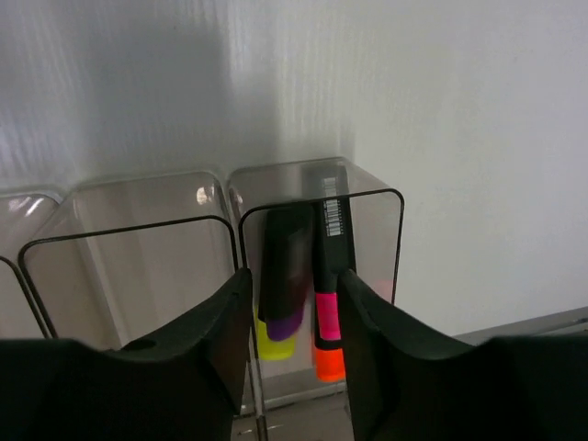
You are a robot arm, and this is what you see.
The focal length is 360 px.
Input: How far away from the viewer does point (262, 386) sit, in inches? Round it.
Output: 11
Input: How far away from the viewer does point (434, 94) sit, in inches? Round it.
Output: 8
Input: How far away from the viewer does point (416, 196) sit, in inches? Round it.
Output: 10
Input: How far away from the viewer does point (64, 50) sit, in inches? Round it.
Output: 6
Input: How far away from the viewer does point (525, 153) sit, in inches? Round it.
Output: 10
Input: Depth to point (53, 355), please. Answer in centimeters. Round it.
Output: 3
